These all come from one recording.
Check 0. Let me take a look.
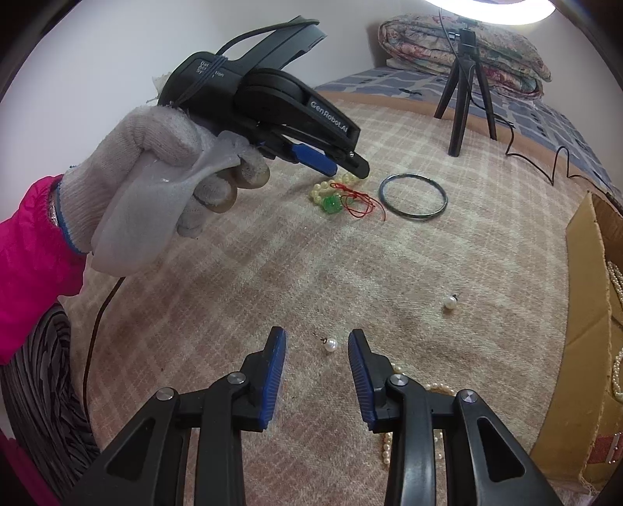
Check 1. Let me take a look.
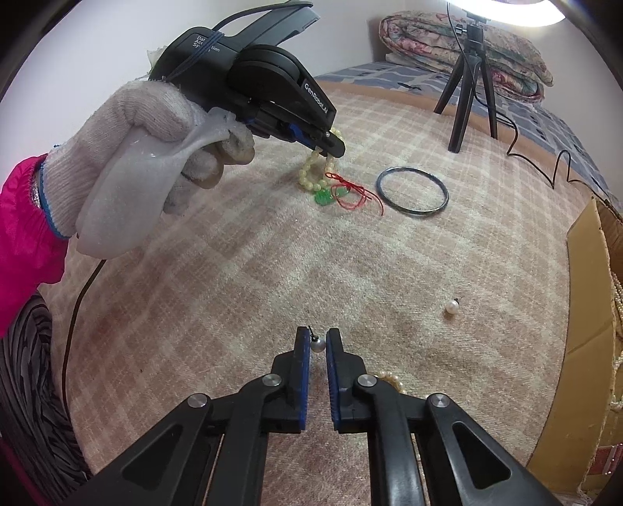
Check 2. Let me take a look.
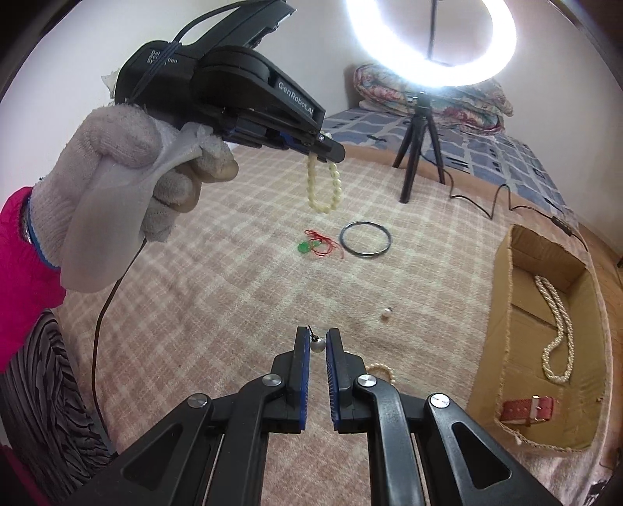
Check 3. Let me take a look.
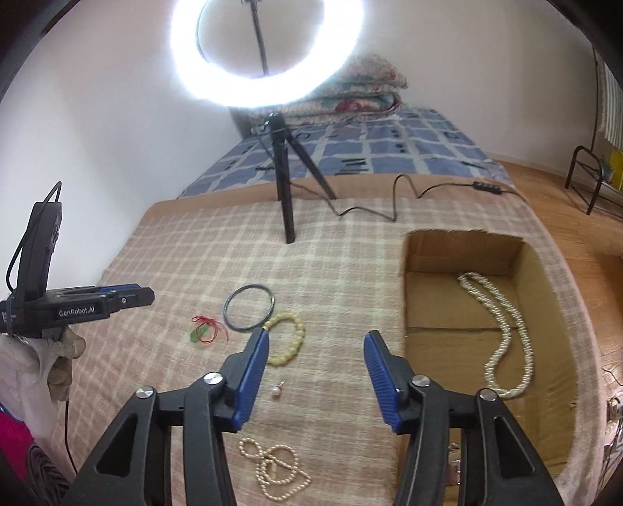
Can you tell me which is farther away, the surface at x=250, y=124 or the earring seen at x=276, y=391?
The surface at x=250, y=124

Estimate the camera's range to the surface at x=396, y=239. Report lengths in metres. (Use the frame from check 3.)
0.333 m

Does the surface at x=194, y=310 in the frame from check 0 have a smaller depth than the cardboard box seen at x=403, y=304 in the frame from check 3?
Yes

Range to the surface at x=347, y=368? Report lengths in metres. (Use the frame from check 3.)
0.221 m

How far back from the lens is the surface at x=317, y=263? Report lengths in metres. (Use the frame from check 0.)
0.186 m

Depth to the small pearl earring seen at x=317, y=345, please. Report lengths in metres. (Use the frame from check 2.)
0.128 m

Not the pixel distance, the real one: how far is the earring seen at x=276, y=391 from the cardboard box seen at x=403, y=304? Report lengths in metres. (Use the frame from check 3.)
0.162 m

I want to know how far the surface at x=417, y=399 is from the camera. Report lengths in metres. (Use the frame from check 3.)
0.068 m

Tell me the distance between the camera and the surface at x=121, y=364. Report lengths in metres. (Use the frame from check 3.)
0.256 m

